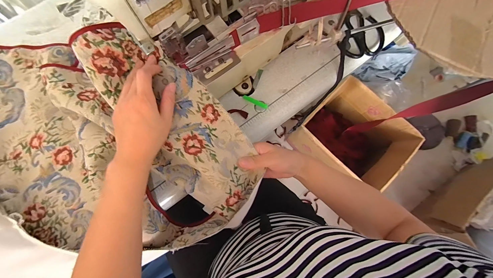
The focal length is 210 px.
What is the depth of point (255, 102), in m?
0.409
